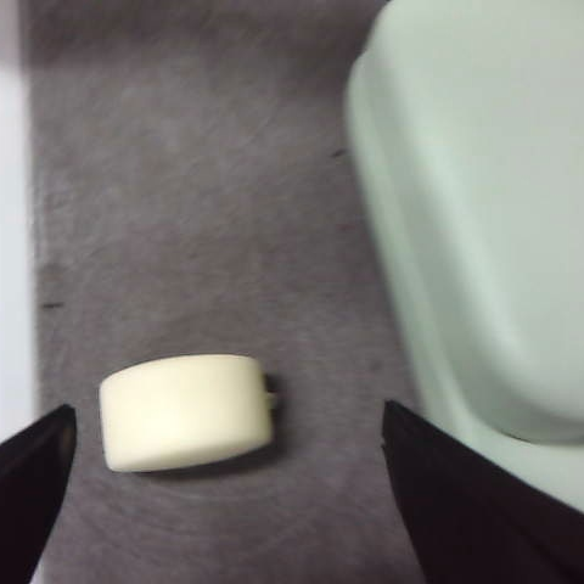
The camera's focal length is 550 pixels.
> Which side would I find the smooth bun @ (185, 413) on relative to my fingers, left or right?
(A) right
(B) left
B
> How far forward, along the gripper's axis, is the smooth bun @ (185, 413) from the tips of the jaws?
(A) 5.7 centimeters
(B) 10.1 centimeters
A
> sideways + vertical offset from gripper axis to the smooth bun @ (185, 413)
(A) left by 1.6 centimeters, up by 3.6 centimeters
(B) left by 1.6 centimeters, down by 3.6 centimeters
B
